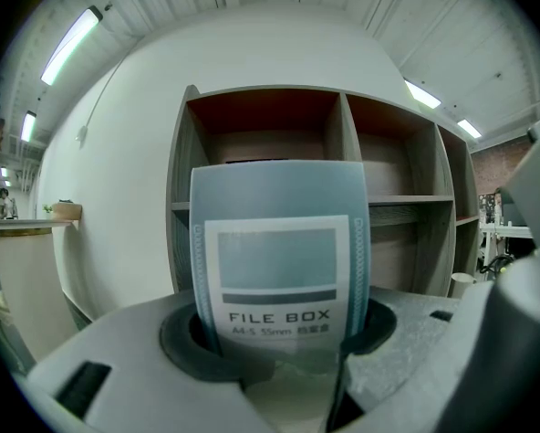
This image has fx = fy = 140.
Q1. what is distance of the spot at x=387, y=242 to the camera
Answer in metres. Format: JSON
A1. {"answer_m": 0.297}

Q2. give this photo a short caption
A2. file box held up in front of a shelving unit

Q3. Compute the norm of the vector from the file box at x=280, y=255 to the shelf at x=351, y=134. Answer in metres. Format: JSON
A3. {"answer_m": 0.234}

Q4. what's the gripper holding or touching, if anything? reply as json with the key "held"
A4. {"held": "file box"}

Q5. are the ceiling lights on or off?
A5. the ceiling lights are on.

